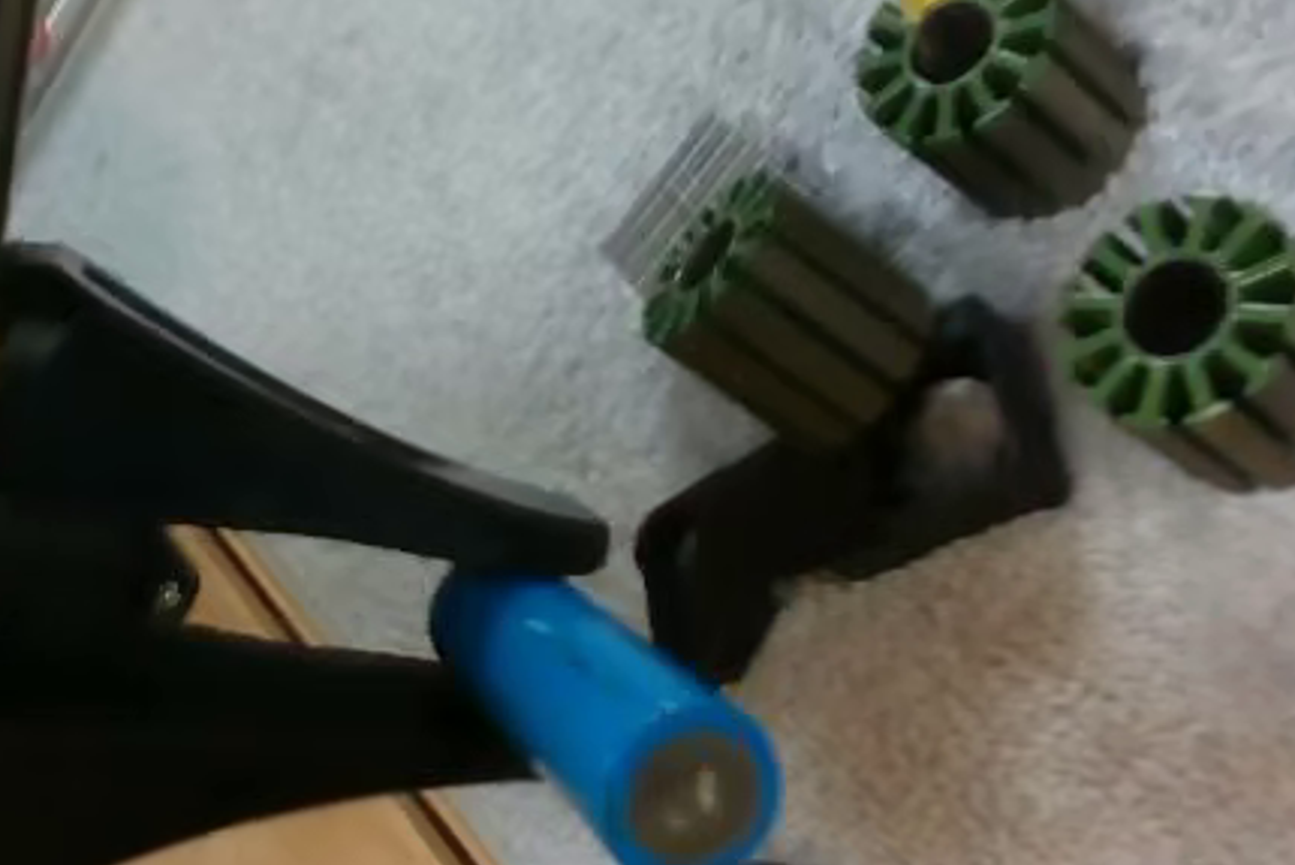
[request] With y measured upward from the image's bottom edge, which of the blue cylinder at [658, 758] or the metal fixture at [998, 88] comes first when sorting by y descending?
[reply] the metal fixture
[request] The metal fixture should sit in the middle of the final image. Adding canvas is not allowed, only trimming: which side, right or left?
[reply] left
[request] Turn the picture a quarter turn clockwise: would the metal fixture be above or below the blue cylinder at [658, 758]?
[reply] below
